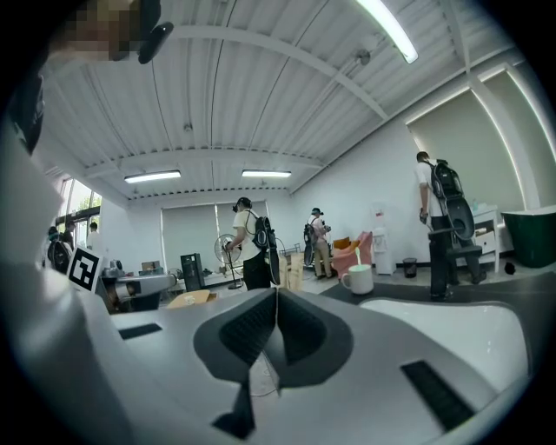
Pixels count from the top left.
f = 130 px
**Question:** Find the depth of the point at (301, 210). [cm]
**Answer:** 452.2

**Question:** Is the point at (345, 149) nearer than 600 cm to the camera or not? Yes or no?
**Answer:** Yes.

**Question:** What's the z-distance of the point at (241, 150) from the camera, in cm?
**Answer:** 235.4

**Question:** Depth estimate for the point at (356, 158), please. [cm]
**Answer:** 253.8

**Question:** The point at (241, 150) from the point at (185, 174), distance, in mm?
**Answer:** 1536

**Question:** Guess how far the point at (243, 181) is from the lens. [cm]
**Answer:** 372.3

